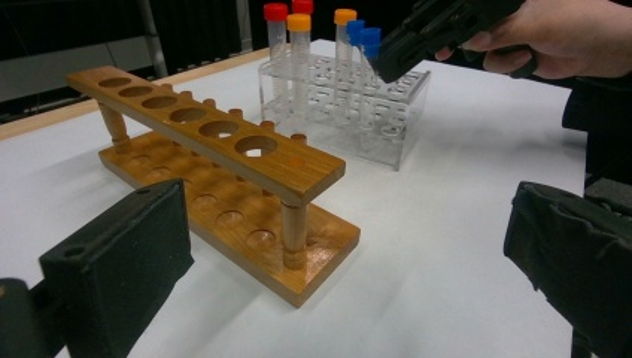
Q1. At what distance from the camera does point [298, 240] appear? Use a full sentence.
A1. Point [298, 240] lies at roughly 17.7 cm from the camera.

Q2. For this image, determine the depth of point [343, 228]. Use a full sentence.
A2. Point [343, 228] lies at roughly 22.2 cm from the camera.

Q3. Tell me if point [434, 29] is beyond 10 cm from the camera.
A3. Yes.

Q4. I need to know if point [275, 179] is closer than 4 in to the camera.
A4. No.

